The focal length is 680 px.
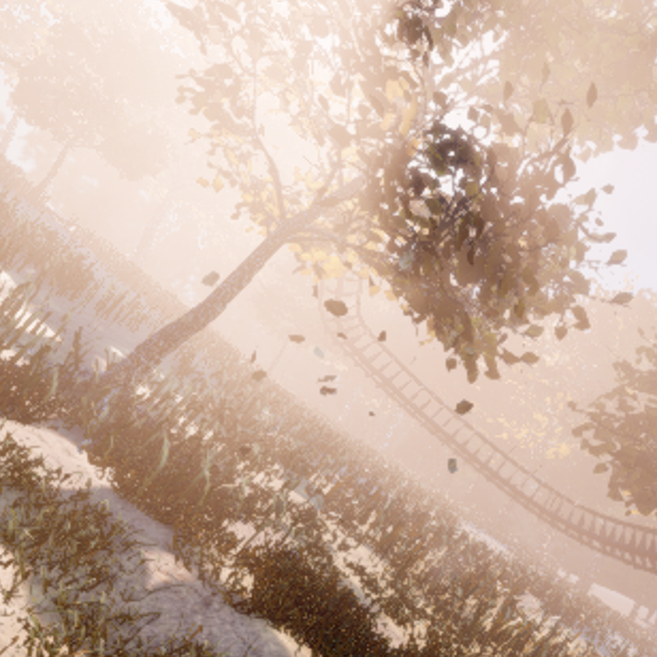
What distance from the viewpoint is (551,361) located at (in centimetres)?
6126

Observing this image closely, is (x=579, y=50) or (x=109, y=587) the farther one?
(x=579, y=50)

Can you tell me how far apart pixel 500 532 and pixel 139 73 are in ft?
135

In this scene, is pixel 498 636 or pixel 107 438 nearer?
pixel 107 438

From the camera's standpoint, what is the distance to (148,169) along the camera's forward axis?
147 ft

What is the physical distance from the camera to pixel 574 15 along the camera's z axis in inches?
599

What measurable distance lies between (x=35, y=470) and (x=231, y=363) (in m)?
21.3

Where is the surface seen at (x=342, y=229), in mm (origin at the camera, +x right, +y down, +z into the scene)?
(432, -2071, 15302)

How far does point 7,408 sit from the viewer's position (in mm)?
11305

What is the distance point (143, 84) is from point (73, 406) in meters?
35.1

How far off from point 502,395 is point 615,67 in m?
49.2

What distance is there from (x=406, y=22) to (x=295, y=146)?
150ft

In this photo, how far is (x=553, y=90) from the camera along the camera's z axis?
16476 mm

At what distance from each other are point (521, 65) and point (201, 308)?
29.4 feet

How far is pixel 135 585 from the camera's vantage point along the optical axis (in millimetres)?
8011

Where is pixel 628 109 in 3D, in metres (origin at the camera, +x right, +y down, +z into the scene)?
(7.77, -5.54, 17.32)

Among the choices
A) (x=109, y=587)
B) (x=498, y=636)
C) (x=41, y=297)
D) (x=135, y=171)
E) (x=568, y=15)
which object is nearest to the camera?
(x=109, y=587)

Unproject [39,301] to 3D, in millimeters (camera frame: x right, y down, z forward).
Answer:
(-7562, -555, 19938)

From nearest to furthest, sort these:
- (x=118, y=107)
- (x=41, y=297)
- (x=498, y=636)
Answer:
(x=498, y=636)
(x=41, y=297)
(x=118, y=107)

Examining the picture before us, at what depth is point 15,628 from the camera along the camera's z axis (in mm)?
5867

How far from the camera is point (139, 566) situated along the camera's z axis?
8.62 meters

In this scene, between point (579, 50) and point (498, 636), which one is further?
point (498, 636)

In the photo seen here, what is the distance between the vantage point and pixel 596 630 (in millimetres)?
33857
